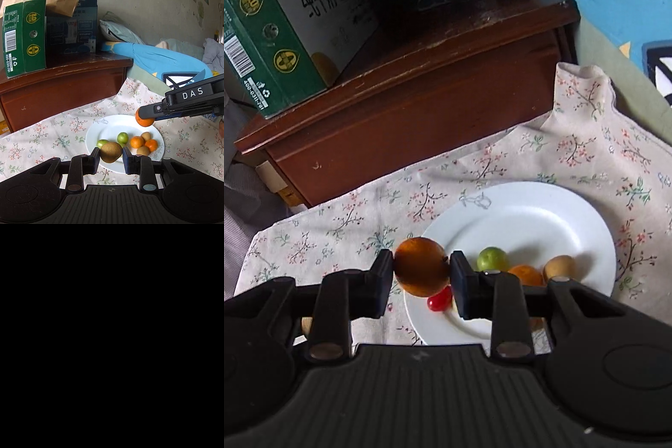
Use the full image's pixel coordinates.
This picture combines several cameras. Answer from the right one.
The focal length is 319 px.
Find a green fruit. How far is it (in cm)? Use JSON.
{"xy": [493, 258], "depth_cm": 27.2}
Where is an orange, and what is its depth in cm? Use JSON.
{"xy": [422, 266], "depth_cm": 13.6}
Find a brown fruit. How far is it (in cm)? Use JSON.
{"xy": [560, 266], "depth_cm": 24.1}
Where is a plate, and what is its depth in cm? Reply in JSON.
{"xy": [531, 212], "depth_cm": 32.3}
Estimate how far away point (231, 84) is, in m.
0.77
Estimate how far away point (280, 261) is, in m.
0.45
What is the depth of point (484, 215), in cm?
34.4
